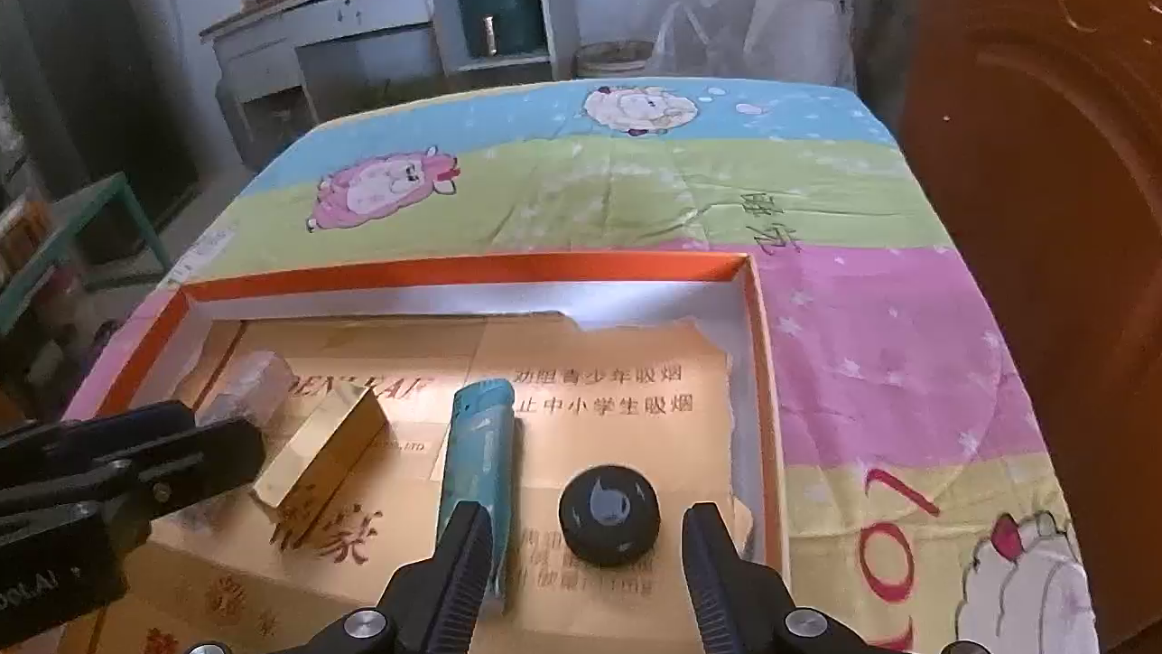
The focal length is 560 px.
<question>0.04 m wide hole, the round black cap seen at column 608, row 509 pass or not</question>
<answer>Yes.</answer>
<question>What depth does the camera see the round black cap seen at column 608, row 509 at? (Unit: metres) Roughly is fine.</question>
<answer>0.16 m.</answer>
